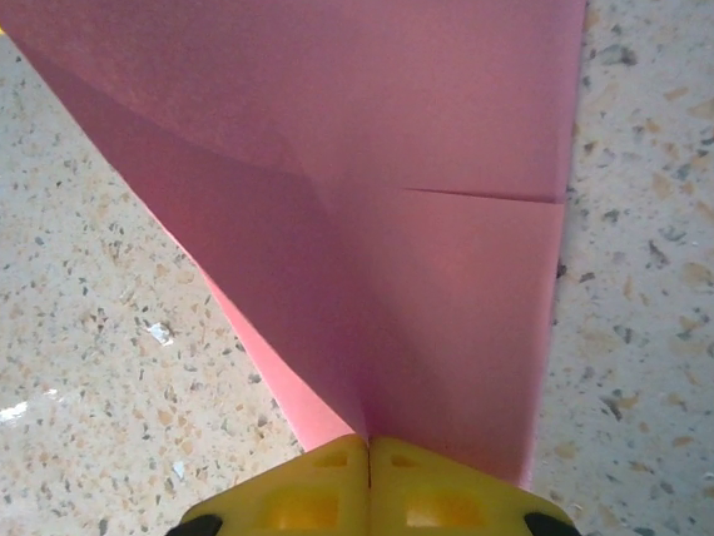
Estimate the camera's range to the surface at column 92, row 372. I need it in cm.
~14.2 cm
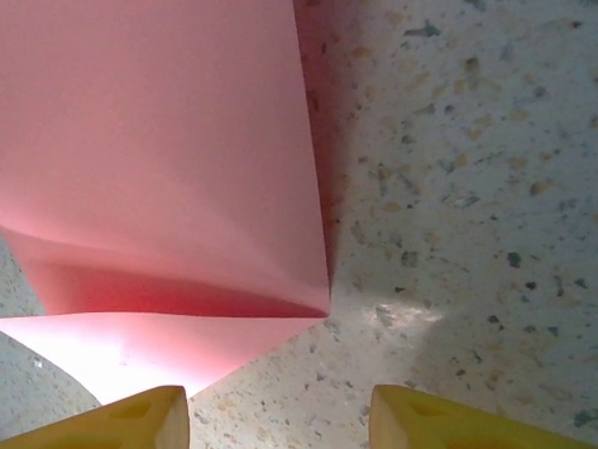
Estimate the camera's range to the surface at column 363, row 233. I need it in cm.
~9.5 cm
